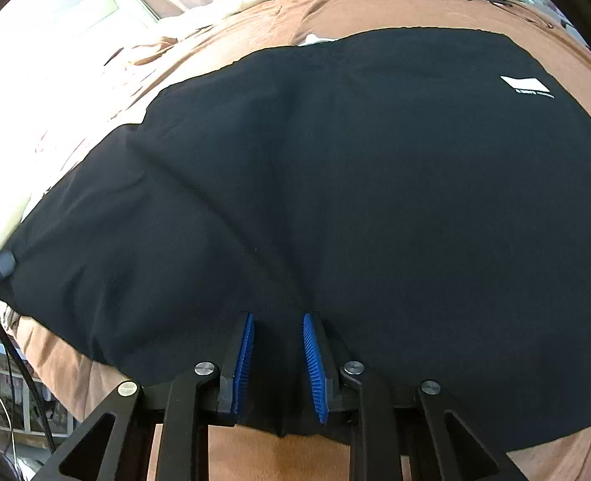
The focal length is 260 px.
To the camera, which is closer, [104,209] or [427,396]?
[427,396]

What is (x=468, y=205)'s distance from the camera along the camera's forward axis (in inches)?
4.98

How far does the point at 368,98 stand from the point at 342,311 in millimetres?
154

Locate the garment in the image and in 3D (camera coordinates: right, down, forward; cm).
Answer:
[365,189], at (4.0, -2.9, 14.4)

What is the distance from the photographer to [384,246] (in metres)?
0.131

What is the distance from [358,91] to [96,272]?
9.47 inches

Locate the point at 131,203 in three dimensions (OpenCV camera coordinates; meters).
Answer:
(-0.121, -0.030, 0.167)

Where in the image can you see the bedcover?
(277, 475)

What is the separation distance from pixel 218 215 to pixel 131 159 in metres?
0.115

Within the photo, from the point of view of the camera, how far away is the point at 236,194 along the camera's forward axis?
0.500 ft

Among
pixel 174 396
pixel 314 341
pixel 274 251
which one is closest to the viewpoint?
pixel 174 396

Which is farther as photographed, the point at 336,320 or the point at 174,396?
the point at 336,320

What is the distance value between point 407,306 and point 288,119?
0.144 meters

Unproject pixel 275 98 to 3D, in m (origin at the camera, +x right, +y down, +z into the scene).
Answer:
(-0.014, -0.110, 0.182)

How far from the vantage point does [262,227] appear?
5.69 inches

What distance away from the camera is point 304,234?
0.142m

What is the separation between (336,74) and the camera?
7.54 inches

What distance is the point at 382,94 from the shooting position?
0.562ft

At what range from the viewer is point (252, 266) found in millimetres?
138
